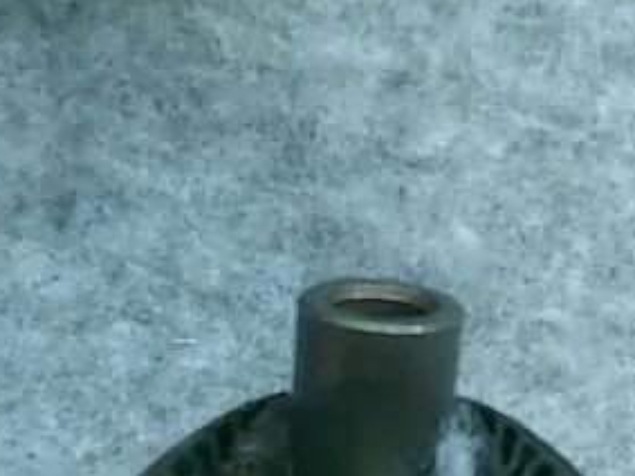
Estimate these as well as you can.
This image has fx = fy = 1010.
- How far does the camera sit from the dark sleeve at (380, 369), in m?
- About 0.106 metres
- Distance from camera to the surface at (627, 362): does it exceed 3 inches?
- Yes
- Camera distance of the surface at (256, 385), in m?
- About 0.157 metres
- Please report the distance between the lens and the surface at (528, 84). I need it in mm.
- About 156 millimetres
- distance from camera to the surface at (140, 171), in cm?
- About 16.2 centimetres
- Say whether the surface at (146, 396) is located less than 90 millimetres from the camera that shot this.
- No
